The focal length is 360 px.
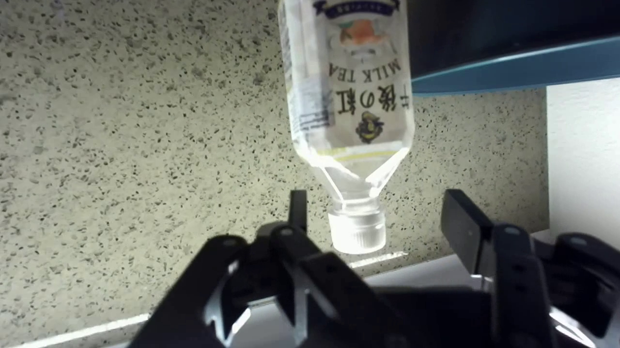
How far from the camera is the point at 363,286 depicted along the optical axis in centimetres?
8.8

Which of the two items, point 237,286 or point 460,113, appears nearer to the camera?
point 237,286

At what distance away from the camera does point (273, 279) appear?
117 mm

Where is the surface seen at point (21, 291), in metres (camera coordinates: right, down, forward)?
(-0.213, 0.086, 0.261)

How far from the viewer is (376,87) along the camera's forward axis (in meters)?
0.158

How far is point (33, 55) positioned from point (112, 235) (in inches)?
5.55

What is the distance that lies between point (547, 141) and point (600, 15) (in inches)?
14.52

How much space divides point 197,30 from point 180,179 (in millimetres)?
122

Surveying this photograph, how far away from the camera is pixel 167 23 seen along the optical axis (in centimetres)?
28.0

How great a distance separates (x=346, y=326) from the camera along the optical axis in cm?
7.5

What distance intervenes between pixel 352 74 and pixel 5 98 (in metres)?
0.249

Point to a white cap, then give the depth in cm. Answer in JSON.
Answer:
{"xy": [357, 232], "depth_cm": 18.0}

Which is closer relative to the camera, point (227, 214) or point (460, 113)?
point (227, 214)

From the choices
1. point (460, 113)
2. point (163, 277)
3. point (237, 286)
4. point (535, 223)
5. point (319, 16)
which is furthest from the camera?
point (535, 223)

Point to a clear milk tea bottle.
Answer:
(355,81)

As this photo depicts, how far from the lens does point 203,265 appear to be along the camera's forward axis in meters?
0.103

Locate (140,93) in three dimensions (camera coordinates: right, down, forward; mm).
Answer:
(-134, -64, 277)

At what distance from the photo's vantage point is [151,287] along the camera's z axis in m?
0.292

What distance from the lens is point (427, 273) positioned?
1.269 ft
